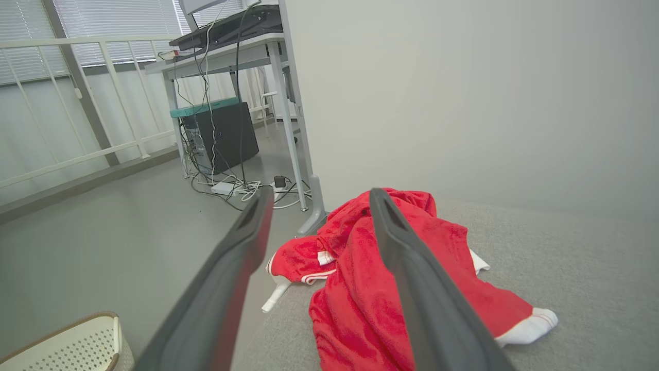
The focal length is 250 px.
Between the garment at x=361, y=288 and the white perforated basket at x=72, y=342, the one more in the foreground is the garment.
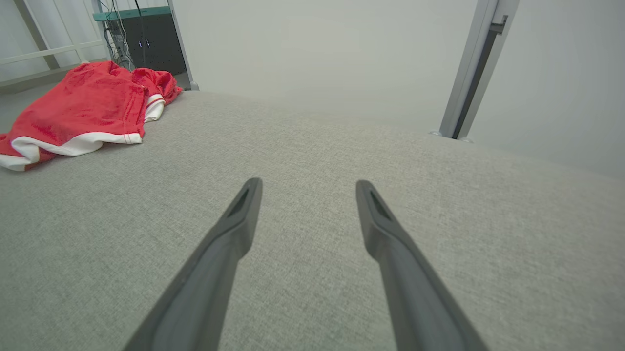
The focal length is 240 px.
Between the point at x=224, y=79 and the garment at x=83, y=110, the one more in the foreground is the garment at x=83, y=110.
